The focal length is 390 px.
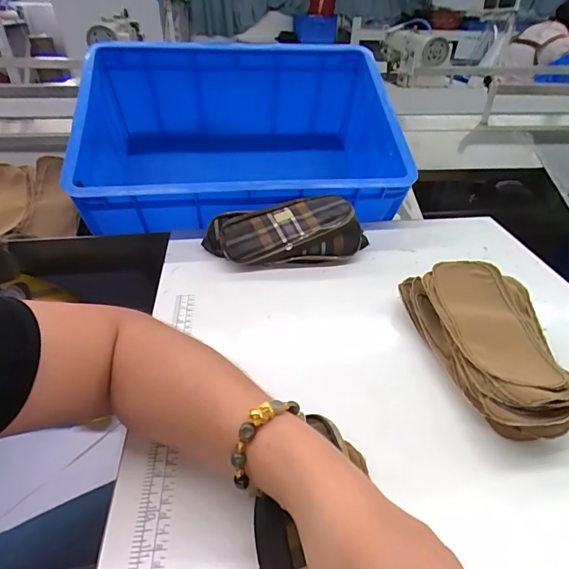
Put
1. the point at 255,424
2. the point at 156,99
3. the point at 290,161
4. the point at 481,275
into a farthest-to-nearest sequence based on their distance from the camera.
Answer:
the point at 290,161
the point at 156,99
the point at 481,275
the point at 255,424

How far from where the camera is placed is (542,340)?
0.386m

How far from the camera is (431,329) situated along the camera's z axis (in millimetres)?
419

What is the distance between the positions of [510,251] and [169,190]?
0.511 metres

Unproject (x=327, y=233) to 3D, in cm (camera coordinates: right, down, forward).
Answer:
(5.7, -6.8, 52.8)

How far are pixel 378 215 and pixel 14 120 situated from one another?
2.599 ft

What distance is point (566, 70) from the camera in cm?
142.2

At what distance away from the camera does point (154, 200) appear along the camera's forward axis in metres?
0.571

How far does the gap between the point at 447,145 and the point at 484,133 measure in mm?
96

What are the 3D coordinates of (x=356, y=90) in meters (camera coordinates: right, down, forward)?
(0.139, -0.375, 0.761)

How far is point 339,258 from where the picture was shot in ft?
1.768

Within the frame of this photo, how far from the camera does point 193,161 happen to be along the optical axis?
0.845 m

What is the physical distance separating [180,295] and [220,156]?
1.532ft

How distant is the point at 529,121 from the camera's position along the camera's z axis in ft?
3.349

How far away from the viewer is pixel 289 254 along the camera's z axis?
1.726ft

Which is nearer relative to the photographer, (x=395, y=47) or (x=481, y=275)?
(x=481, y=275)

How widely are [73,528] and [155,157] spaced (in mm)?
698

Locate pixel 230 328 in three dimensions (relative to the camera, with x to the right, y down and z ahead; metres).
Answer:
(-0.065, 0.052, 0.467)

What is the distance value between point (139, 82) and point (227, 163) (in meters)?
0.227

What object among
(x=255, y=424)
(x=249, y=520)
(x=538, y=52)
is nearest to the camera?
(x=255, y=424)

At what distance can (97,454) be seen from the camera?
69.1 cm

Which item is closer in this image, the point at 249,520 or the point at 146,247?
the point at 249,520

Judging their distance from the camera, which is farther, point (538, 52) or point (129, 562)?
point (538, 52)
